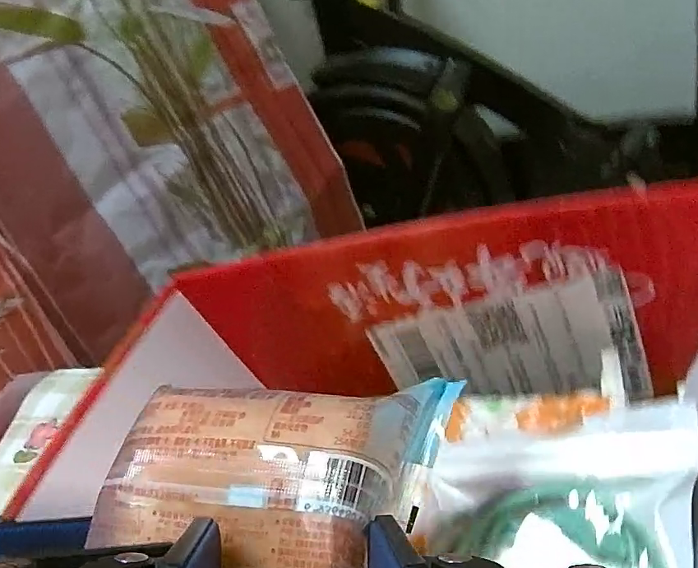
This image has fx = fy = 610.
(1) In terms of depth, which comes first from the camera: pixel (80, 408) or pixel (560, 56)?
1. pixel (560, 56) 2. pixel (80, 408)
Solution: 2. pixel (80, 408)
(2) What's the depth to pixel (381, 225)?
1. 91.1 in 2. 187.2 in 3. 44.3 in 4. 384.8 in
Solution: 3. 44.3 in
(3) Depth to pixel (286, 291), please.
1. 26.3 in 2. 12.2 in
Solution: 2. 12.2 in
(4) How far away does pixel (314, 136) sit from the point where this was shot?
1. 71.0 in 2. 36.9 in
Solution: 2. 36.9 in
